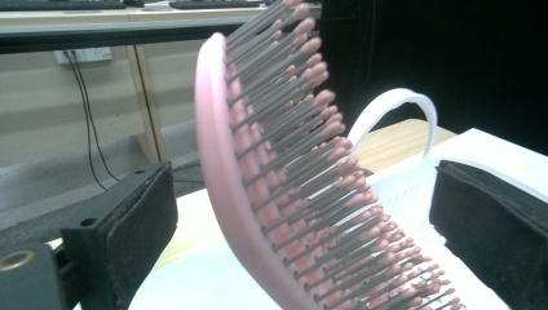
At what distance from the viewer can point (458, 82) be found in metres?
1.057

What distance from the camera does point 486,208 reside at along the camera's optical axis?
0.235 ft

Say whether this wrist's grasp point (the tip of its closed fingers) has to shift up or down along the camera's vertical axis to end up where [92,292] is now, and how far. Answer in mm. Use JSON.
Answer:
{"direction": "down", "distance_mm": 22}

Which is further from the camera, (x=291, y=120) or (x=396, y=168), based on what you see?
(x=396, y=168)

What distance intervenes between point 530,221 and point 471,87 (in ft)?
3.898

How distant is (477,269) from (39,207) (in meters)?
1.534

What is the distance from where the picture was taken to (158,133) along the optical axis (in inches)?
52.52

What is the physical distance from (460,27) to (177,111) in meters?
1.218

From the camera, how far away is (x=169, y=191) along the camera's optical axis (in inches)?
3.47

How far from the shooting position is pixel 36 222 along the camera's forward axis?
113.6 centimetres

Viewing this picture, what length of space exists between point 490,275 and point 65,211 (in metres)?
1.486

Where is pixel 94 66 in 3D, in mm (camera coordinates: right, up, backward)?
(-671, 332, -1041)

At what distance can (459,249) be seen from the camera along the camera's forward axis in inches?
3.23

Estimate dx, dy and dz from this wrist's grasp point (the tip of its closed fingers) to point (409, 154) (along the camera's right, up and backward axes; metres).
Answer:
(0.200, 0.009, -0.323)

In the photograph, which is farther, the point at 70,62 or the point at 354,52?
the point at 354,52

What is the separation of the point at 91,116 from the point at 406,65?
136.3 cm

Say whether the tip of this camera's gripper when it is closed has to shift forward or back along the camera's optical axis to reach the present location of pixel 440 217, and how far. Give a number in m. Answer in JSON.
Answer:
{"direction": "back", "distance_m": 0.024}

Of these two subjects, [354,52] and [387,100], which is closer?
[387,100]

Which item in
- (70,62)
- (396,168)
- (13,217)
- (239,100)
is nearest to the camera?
(239,100)

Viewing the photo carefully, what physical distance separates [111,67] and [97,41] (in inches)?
15.79

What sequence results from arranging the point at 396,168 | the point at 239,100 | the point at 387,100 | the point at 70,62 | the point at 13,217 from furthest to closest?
the point at 13,217 → the point at 70,62 → the point at 396,168 → the point at 387,100 → the point at 239,100

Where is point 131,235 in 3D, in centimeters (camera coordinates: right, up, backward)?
(-3.4, -1.9, -6.7)

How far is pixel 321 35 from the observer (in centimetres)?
115.3

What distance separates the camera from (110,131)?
3.882ft

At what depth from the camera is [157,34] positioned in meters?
0.787

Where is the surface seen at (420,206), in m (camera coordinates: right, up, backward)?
(0.114, -0.040, -0.217)

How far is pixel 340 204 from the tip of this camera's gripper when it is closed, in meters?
0.041
